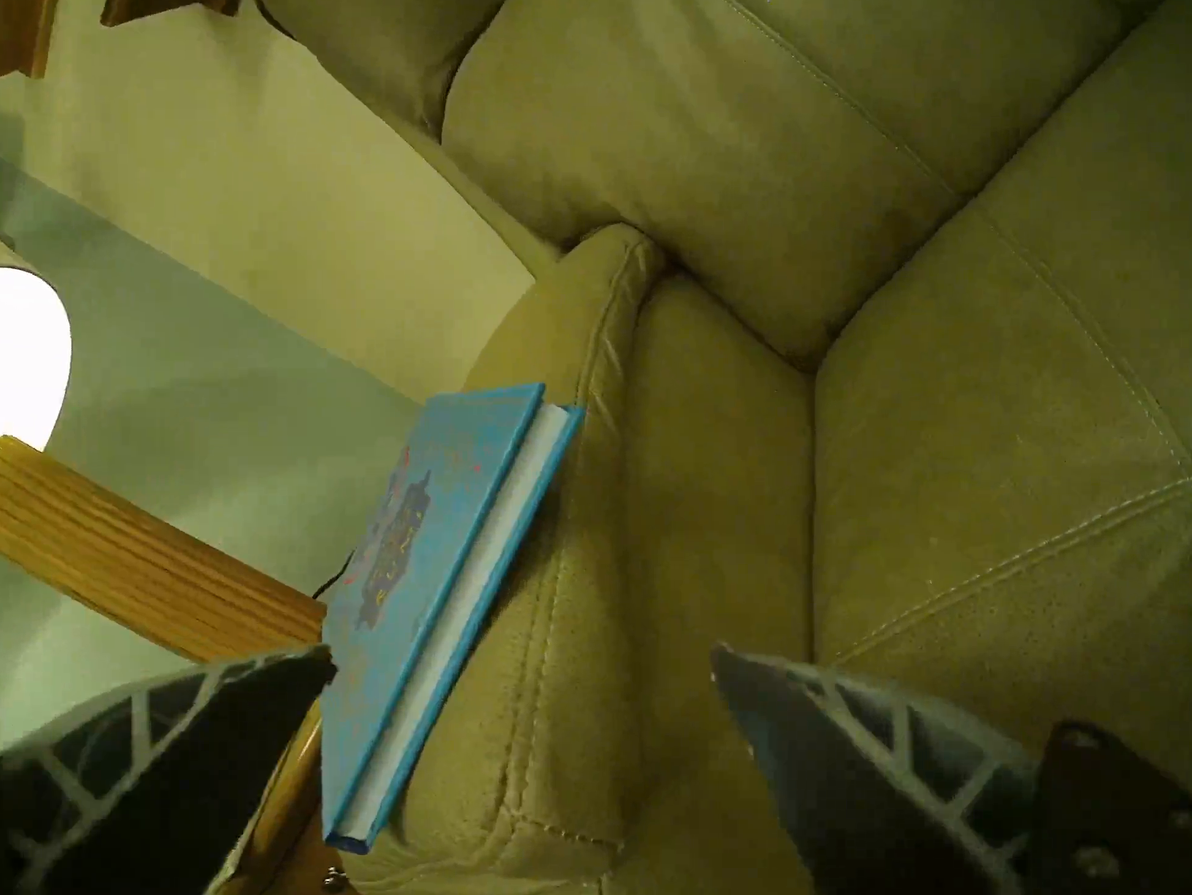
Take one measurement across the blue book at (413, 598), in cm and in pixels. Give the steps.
Real span ≈ 15.5 cm
Opposite edges: (322, 788), (515, 387)
Span in pixels = √((515 − 322)² + (788 − 387)²) = 445 px
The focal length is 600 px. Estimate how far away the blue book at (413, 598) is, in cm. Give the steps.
Distance = focal length × real span ÷ span in pixels = 600 × 15.5 ÷ 445 = 20.9 cm
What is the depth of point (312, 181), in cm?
111.0
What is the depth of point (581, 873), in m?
0.166
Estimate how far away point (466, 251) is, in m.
1.135
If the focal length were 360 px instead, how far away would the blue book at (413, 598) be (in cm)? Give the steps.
Distance = focal length × real span ÷ span in pixels = 360 × 15.5 ÷ 445 = 12.5 cm
